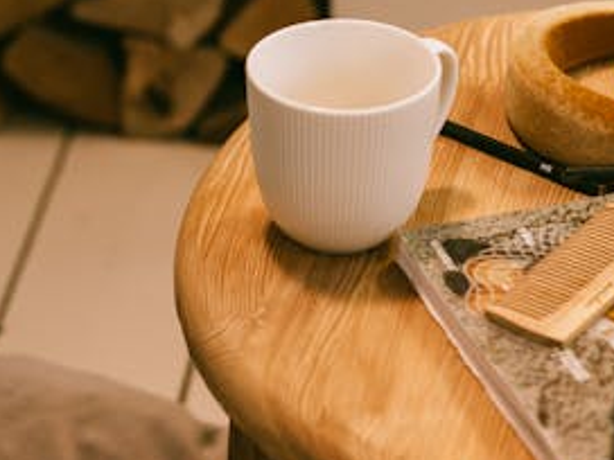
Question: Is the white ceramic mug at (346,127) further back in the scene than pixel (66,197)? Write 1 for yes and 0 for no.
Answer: 0

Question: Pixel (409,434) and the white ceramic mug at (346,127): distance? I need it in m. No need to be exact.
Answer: About 0.14 metres, straight-line.

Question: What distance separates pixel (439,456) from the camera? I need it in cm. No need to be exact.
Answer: Estimated at 109 centimetres.

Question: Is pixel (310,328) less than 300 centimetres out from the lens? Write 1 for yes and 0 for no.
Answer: 1

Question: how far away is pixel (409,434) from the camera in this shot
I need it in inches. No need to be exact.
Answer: Looks like 43 inches.

